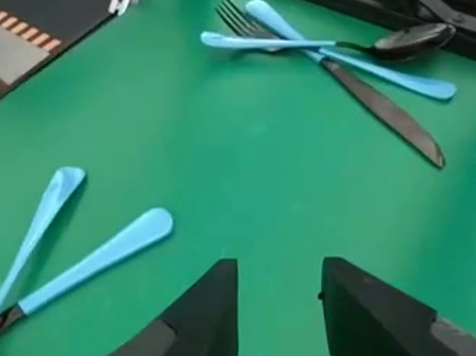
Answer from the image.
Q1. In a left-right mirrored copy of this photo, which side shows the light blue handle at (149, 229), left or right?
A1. right

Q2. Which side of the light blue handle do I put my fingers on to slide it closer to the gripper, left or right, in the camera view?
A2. left

